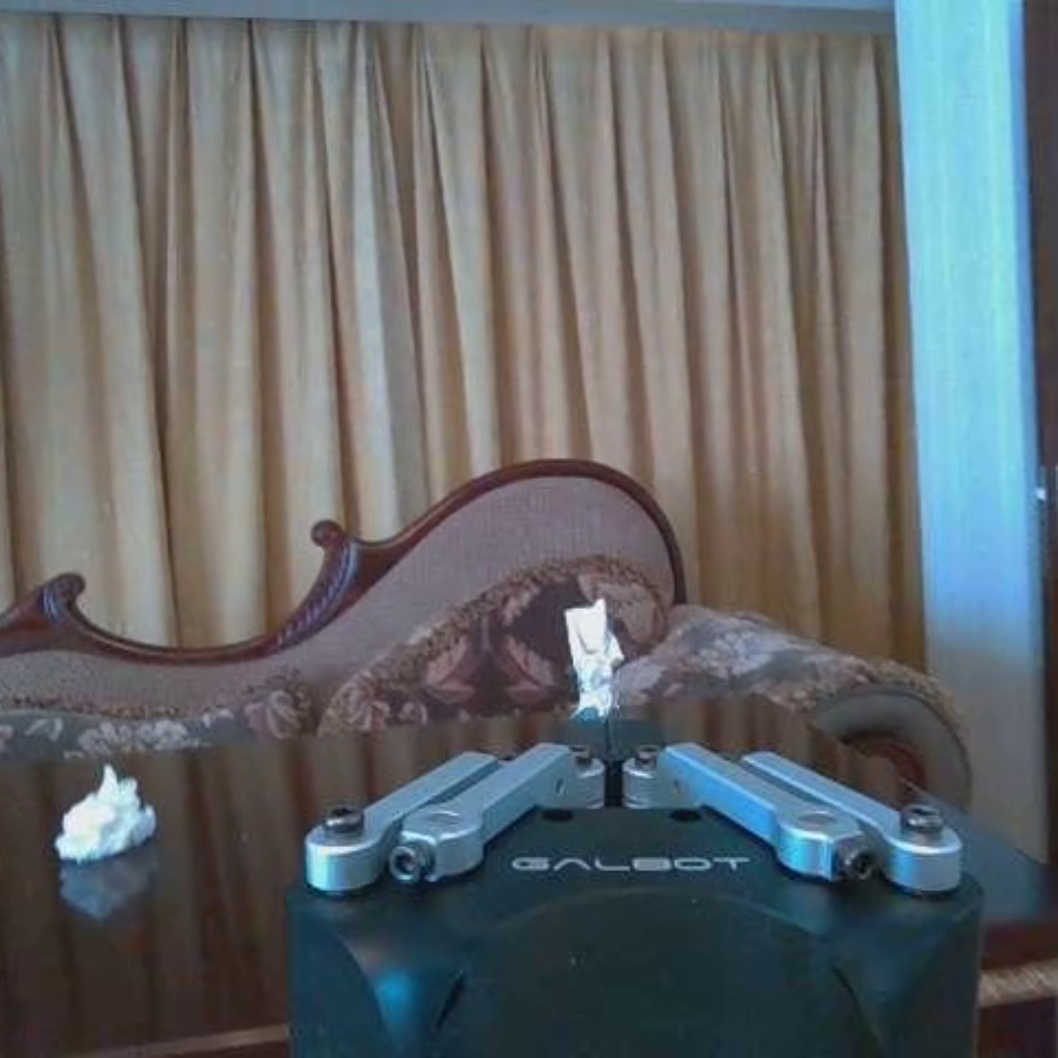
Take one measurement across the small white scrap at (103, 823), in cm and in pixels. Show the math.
True span ≈ 4.4 cm
Opposite edges: (79, 803), (134, 848)
Span in the image = √((134 − 79)² + (848 − 803)²) = 71 px
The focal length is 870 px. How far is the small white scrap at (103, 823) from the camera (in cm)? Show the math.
Depth = focal length × true span / span in the image = 870 × 4.4 / 71 = 53.9 cm
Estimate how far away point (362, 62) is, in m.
2.41
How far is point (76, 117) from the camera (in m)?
2.30
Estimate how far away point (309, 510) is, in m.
2.42
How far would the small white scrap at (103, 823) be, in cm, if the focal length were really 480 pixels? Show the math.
Depth = focal length × true span / span in the image = 480 × 4.4 / 71 = 29.7 cm
